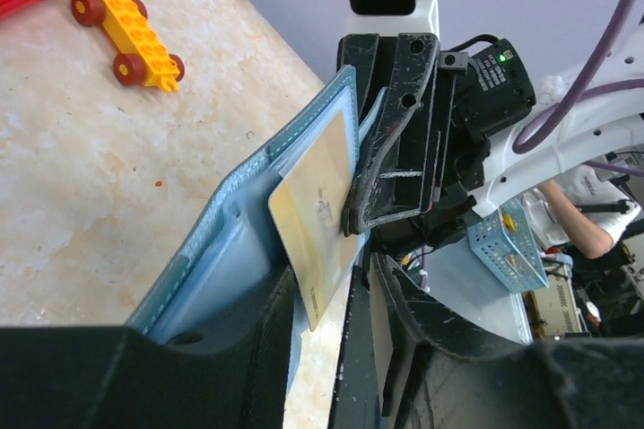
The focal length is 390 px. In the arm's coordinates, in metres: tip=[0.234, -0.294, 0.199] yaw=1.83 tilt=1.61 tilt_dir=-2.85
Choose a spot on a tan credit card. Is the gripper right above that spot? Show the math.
Tan credit card: at (308, 197)
Spot straight below the gripper: (317, 275)
Error right in the image: about -0.026 m
Error up in the image: about 0.010 m
Image right, in the arm's axes = (cos(yaw), sin(yaw)) = (cos(1.83), sin(1.83)) = (-0.256, 0.967)
Image up, in the arm's axes = (-sin(yaw), cos(yaw)) = (-0.967, -0.256)
Move = error right * image right + error up * image up = -0.026 * (-0.256, 0.967) + 0.010 * (-0.967, -0.256) = (-0.003, -0.028) m
Goal = tip + move = (0.234, -0.294) + (-0.003, -0.028) = (0.231, -0.322) m
Distance to move = sqrt((-0.003)^2 + (-0.028)^2) = 0.028 m
Lined up (within 0.02 m)? 0.028 >= 0.02, so no
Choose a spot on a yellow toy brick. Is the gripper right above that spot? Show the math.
Yellow toy brick: at (144, 65)
Spot straight below the gripper: (317, 275)
Error right in the image: about -0.095 m
Error up in the image: about 0.245 m
Image right, in the arm's axes = (cos(yaw), sin(yaw)) = (cos(1.83), sin(1.83)) = (-0.256, 0.967)
Image up, in the arm's axes = (-sin(yaw), cos(yaw)) = (-0.967, -0.256)
Move = error right * image right + error up * image up = -0.095 * (-0.256, 0.967) + 0.245 * (-0.967, -0.256) = (-0.213, -0.155) m
Goal = tip + move = (0.234, -0.294) + (-0.213, -0.155) = (0.021, -0.449) m
Distance to move = sqrt((-0.213)^2 + (-0.155)^2) = 0.263 m
Lined up (within 0.02 m)? 0.263 >= 0.02, so no
